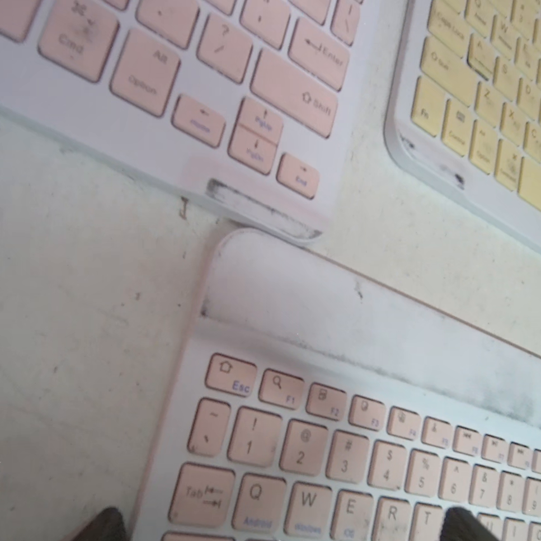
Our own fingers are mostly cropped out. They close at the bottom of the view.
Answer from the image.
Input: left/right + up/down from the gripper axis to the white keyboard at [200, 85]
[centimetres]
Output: 2cm left, then 10cm up.
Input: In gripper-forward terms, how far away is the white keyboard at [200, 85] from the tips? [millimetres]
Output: 62mm.
